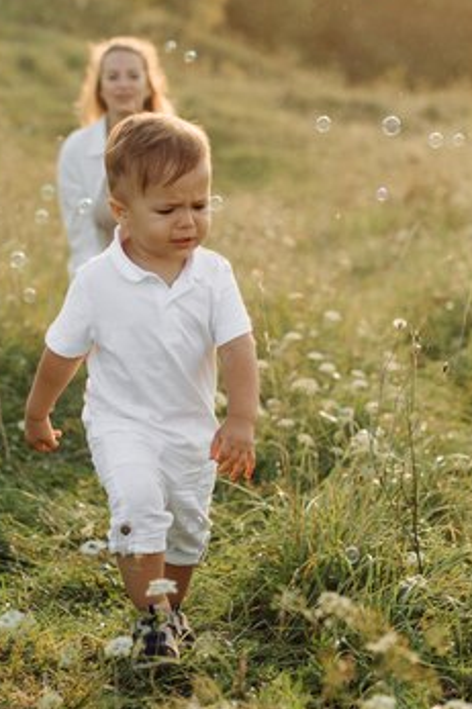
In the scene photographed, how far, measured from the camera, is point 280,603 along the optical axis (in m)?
3.78

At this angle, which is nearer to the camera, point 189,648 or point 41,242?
point 189,648

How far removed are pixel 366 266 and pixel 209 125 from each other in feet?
28.9

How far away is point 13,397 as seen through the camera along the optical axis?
5494 mm

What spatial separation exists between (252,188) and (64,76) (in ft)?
21.1

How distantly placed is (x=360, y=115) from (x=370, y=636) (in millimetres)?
18425

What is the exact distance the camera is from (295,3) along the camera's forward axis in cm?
5065

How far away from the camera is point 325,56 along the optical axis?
165 feet

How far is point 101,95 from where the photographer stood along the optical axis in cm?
651

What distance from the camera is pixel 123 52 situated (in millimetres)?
6311

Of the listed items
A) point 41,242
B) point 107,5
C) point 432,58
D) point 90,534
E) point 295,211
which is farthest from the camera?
point 432,58

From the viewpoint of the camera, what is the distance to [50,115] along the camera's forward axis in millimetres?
16773

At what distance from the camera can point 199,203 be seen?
352cm

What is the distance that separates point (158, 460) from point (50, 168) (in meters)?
9.31

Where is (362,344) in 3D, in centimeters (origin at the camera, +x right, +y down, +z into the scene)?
(62, -5, 630)

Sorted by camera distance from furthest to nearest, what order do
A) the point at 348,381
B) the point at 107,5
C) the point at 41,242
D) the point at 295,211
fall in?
the point at 107,5, the point at 295,211, the point at 41,242, the point at 348,381

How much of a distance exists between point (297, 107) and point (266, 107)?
3.89ft

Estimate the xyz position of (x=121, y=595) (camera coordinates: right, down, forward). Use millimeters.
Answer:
(-368, 769, 4131)

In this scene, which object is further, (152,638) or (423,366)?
(423,366)

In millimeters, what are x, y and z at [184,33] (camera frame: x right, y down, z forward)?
(-1094, -6936, 27125)

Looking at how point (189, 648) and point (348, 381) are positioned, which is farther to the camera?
point (348, 381)

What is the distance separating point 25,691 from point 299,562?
0.92 m

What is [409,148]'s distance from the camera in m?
14.0
